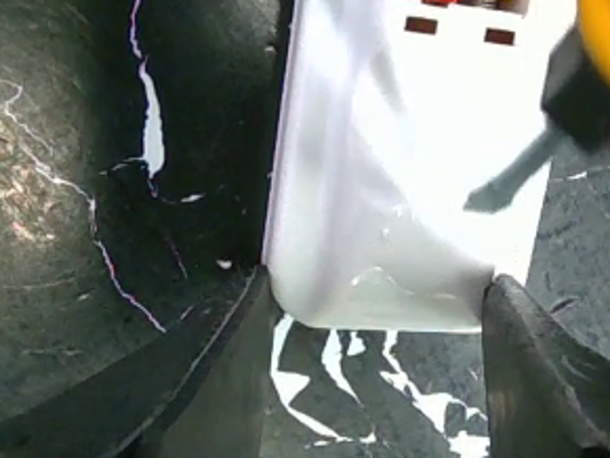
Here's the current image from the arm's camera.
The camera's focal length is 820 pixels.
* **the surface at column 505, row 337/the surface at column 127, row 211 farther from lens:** surface at column 127, row 211
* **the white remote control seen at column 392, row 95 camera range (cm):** 13.5
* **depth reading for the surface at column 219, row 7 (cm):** 14.1
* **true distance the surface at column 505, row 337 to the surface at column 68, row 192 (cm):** 8.0
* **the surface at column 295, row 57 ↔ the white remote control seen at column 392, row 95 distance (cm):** 1.7
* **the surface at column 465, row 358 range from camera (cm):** 10.1
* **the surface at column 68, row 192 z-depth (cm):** 14.7
